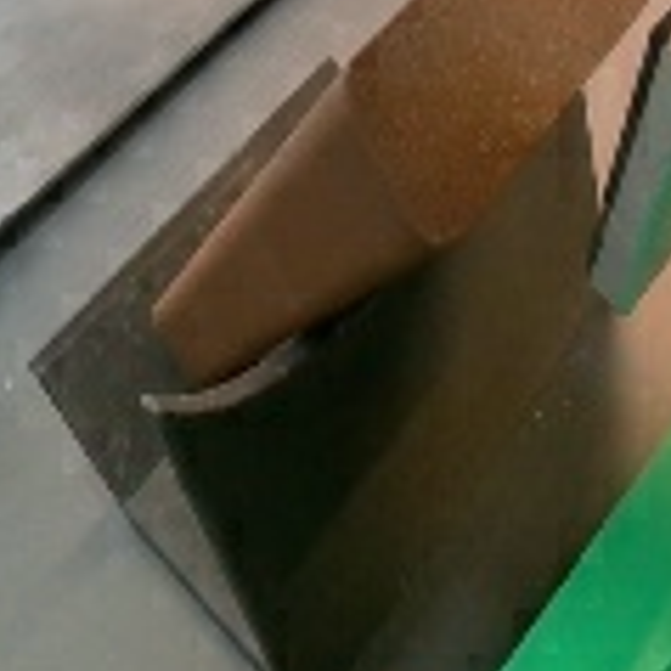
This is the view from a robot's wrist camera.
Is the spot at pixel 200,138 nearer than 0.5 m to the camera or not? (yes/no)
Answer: Yes
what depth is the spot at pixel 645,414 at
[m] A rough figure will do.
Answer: Around 0.21 m
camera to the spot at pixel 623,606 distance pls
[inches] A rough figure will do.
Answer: Around 5 in
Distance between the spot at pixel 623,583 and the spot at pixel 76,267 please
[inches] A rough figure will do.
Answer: Around 10 in
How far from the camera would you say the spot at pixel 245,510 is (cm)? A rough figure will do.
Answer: Around 17 cm
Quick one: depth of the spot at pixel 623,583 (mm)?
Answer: Around 135 mm
